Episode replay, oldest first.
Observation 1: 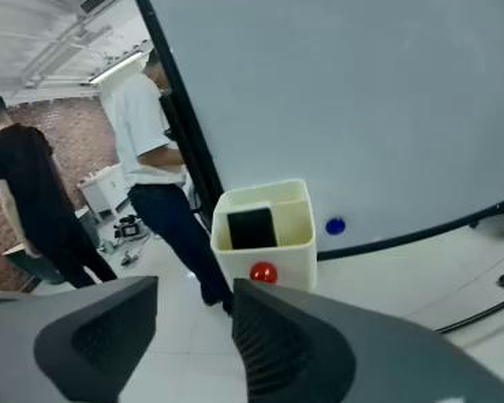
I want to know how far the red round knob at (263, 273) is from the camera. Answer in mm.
227
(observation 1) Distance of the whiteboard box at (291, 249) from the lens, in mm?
224
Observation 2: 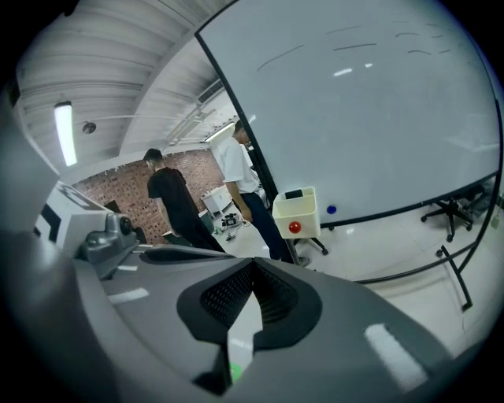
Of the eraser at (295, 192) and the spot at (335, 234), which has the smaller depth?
eraser at (295, 192)
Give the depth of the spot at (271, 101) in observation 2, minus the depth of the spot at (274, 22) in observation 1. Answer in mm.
70
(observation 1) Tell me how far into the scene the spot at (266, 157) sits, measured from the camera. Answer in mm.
295
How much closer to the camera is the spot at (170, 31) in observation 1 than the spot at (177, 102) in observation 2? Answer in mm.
1206
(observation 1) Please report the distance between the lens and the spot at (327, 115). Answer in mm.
266
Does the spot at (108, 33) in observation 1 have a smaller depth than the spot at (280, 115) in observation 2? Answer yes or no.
no
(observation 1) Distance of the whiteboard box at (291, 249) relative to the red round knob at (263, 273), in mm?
40
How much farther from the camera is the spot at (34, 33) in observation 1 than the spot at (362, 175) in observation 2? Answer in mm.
568
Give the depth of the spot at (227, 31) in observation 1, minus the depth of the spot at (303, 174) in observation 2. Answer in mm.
-128
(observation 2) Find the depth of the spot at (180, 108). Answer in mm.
1598
